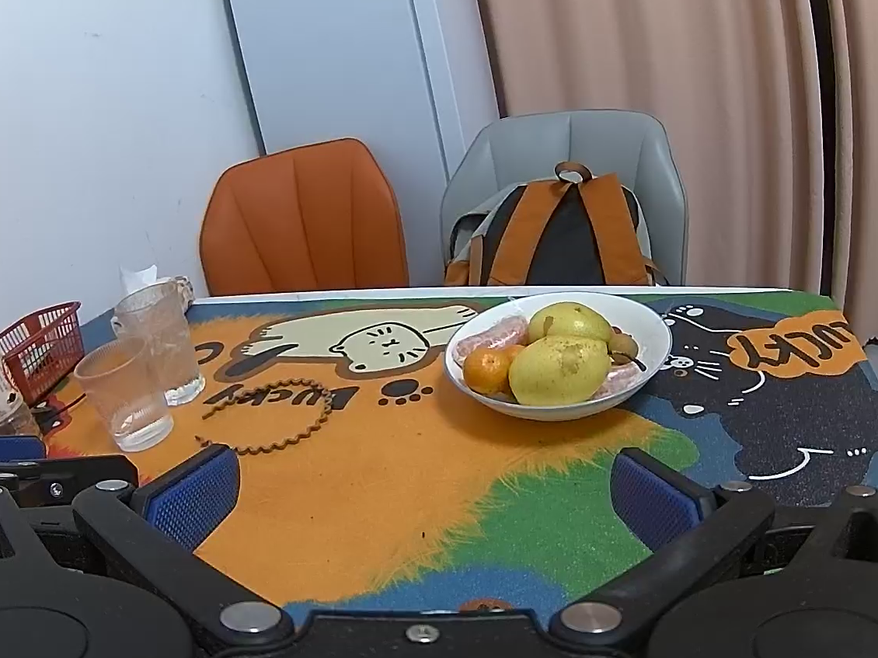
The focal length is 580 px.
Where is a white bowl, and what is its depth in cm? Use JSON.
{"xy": [640, 322], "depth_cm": 52.6}
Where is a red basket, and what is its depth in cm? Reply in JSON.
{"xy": [40, 346], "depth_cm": 73.3}
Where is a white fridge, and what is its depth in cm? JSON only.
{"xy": [360, 27], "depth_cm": 122.5}
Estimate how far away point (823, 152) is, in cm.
131.3
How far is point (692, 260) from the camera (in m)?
1.630
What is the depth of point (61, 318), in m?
0.747
